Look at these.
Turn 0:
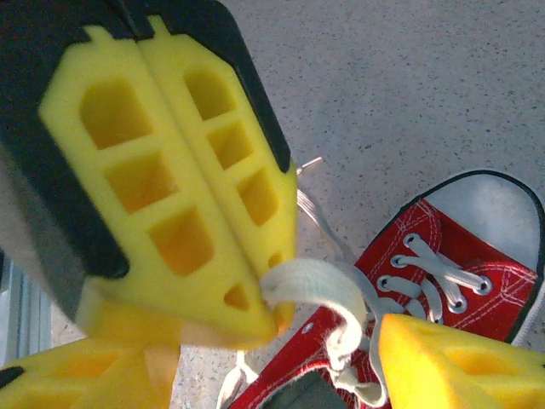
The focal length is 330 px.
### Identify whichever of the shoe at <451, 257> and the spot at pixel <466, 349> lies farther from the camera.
the shoe at <451, 257>

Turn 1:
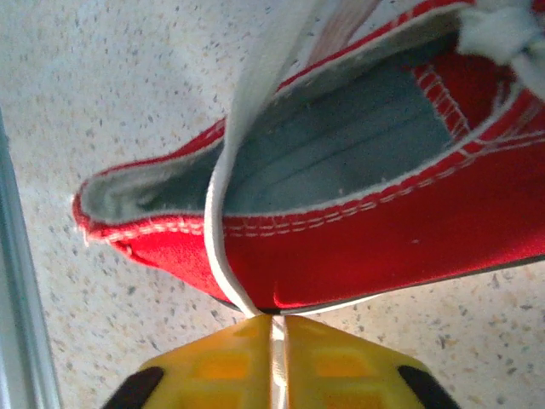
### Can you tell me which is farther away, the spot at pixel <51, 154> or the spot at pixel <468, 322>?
the spot at pixel <51, 154>

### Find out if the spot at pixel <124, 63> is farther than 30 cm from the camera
no

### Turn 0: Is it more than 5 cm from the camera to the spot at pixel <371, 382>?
yes

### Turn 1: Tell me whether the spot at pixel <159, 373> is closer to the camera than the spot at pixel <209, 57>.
yes

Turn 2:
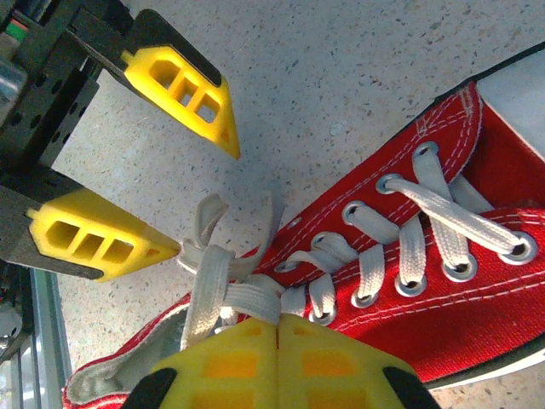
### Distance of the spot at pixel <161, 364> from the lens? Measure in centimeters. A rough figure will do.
~7 cm

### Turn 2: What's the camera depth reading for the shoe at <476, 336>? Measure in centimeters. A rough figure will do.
~10 cm

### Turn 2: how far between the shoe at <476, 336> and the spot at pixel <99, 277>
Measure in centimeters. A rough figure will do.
~14 cm

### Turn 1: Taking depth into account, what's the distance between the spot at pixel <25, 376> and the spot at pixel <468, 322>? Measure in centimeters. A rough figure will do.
~22 cm

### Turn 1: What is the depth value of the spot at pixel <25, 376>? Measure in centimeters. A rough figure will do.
~18 cm

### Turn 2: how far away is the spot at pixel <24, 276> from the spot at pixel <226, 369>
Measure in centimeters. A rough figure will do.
~40 cm

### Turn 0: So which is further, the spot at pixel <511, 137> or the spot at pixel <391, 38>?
the spot at pixel <391, 38>

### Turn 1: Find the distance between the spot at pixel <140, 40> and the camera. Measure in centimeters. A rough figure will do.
~19 cm

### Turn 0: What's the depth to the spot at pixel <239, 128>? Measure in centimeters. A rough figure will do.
~7 cm

